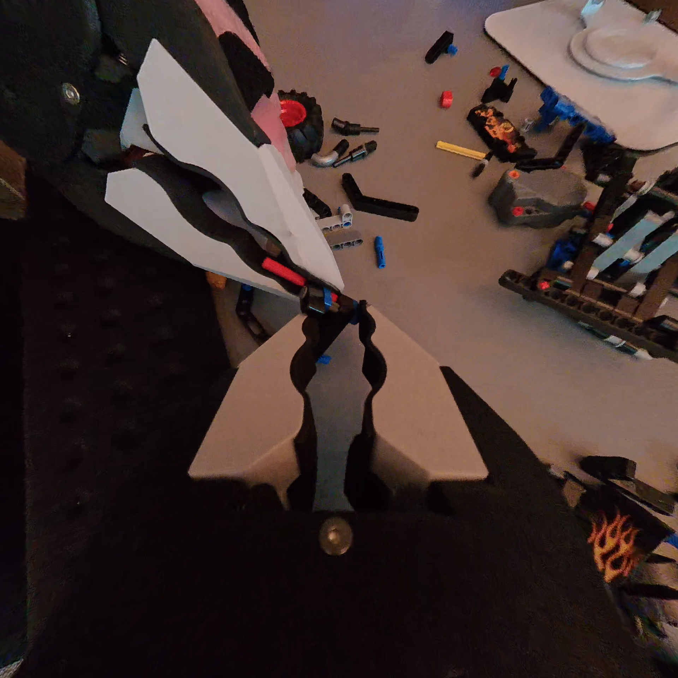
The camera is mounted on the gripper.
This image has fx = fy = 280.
(1) distance camera the red axle at column 282, row 272
In cm, please.
Solution: 12.1 centimetres
(2) Does the spot at pixel column 509, row 328 fall at a range of less than 40 centimetres from the camera? Return a boolean.
Solution: true
(3) What distance separates the red-hubbed wheel at column 298, row 121 from the camera? In cm, please.
Solution: 21.1 centimetres
(4) dist the blue pin at column 380, row 251 to the red-hubbed wheel at column 298, row 121? In cm, please.
Solution: 11.8 centimetres
(5) What's the depth of the grey block at column 535, row 200 in this frame? In cm, please.
Solution: 18.8 centimetres
(6) Can you measure the grey block at column 535, row 200 to the spot at pixel column 329, row 462? In cm, please.
Solution: 21.1 centimetres
(7) Camera distance of the black angled beam at column 377, row 203? In cm, please.
Solution: 20.6 centimetres
(8) Not the pixel distance, the real one: how far is the spot at pixel column 349, row 422 from the red axle at column 282, row 272? In cm, please.
Solution: 9.0 centimetres
